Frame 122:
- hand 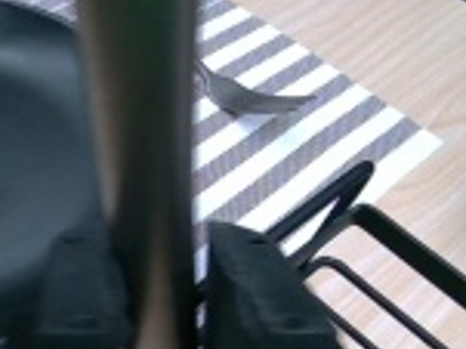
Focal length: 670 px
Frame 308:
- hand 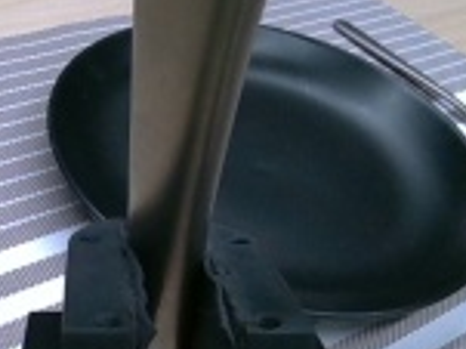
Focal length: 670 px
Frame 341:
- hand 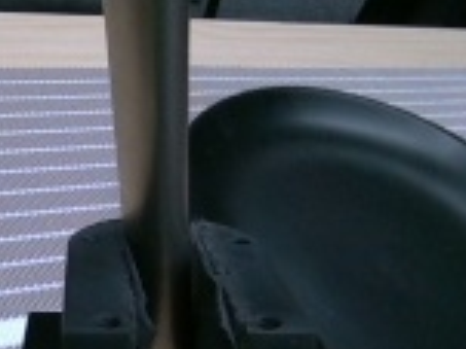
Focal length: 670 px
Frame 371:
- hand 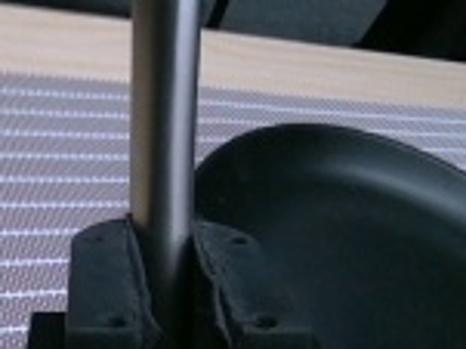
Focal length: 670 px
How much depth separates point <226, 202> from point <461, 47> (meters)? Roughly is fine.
1.33 meters
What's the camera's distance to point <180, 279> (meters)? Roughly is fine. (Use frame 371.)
0.10 meters
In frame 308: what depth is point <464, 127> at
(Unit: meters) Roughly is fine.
0.43 meters
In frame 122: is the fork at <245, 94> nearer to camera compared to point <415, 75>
yes
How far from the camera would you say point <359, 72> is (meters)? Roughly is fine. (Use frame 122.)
0.43 meters
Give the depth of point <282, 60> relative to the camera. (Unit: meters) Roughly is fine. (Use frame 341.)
0.45 meters
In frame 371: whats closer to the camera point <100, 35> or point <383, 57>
point <100, 35>
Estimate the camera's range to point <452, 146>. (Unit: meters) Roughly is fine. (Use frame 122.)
0.40 meters
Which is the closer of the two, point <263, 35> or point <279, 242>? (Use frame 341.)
point <279, 242>
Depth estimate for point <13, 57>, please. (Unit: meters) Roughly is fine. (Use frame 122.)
0.34 meters
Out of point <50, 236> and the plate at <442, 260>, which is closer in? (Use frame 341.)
point <50, 236>
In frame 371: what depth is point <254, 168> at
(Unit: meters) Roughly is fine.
0.27 meters
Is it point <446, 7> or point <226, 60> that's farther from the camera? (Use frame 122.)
point <446, 7>
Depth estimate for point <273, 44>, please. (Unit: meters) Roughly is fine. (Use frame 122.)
0.43 meters
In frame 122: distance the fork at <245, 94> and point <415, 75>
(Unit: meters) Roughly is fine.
0.12 meters
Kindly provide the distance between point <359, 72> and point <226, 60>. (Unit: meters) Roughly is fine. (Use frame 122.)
0.08 meters
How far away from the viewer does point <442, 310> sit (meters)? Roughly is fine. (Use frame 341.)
0.31 meters
